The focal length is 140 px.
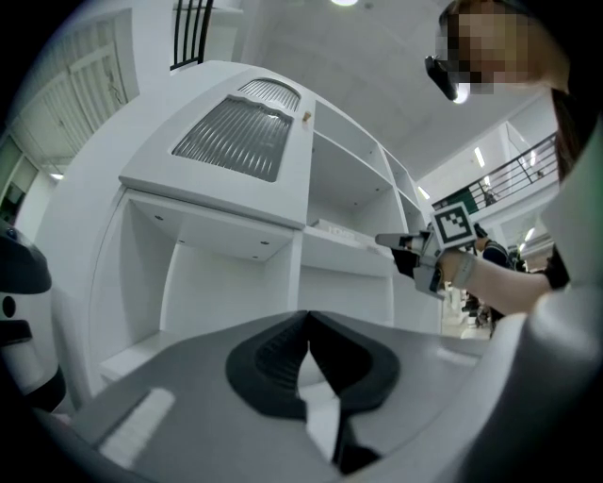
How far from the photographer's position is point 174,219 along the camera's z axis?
0.199 metres

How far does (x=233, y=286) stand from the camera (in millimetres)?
400

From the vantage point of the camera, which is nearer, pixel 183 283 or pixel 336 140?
pixel 183 283

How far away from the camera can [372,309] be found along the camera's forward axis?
64.6 centimetres

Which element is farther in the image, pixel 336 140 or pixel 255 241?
pixel 336 140

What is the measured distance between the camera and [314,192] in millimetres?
620

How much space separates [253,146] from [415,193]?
92.0 centimetres

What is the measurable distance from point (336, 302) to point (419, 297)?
0.495 meters

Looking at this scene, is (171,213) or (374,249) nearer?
(171,213)

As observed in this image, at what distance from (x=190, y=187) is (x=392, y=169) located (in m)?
1.050

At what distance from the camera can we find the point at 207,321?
1.111 ft

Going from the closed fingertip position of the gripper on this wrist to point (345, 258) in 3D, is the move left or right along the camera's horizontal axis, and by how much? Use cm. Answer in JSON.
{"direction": "right", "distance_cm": 11.5}

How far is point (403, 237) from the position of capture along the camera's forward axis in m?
0.243

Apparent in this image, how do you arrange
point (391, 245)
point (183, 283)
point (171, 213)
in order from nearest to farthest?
point (171, 213) → point (391, 245) → point (183, 283)

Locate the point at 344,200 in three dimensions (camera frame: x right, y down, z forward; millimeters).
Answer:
(193, -193, 658)

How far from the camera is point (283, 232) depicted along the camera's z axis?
242 millimetres

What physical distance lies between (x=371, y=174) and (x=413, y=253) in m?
0.392

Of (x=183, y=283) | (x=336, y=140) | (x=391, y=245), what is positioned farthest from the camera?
(x=336, y=140)

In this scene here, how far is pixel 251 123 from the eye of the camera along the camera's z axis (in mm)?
259

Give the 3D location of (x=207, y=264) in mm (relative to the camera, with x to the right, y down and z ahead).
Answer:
(-294, 73, 382)

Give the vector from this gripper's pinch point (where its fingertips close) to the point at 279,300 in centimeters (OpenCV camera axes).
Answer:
(-5.3, 5.5, 13.5)

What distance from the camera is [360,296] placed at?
63.2 centimetres

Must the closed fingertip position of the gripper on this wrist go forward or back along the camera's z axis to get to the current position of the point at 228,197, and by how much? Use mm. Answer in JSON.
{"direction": "forward", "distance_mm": 79}

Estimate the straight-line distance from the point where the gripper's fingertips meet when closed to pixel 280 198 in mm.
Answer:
180

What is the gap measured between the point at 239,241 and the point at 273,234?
90mm

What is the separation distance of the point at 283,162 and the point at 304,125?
181mm

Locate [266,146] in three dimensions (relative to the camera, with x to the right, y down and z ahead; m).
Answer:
(-0.079, -0.195, 0.259)
